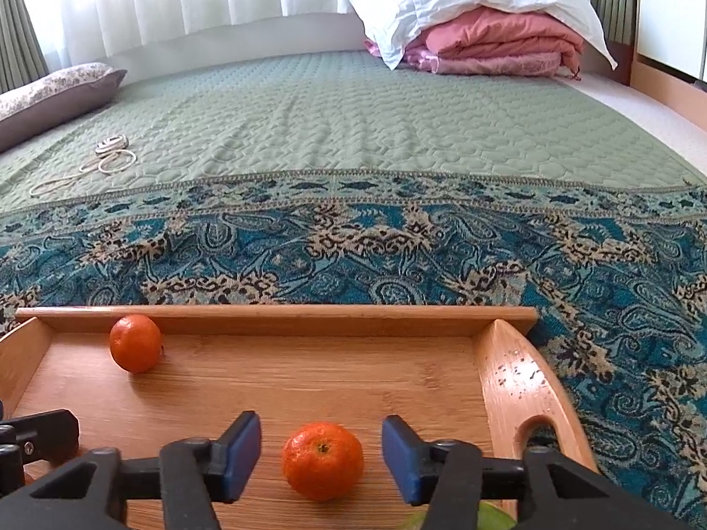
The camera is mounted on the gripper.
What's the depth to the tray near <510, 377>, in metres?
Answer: 0.211 metres
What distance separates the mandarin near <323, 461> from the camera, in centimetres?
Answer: 17.3 centimetres
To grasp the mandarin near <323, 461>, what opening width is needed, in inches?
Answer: 1.4 inches
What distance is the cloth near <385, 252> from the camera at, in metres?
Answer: 0.332 metres
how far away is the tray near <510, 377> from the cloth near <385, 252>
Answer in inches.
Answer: 6.1 inches
